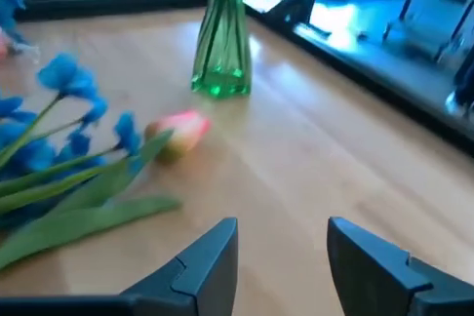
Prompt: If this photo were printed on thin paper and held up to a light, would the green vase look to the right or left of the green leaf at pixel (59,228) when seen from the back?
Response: Left.

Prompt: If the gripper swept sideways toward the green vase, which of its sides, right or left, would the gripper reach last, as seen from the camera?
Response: Left.

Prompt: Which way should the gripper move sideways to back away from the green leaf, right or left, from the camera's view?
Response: Right.

